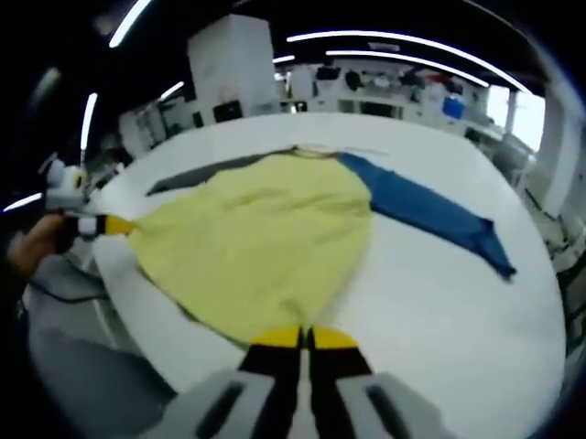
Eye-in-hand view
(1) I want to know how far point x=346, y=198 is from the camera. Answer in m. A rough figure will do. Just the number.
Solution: 0.26
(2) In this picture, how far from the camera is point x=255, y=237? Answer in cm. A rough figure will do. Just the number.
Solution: 22
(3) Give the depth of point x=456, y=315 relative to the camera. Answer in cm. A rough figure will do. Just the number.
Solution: 14
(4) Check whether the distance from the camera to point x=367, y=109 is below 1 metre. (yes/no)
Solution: No.
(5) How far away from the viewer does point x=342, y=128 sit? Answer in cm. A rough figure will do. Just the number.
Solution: 63
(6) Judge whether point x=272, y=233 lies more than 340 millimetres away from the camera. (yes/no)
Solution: No.
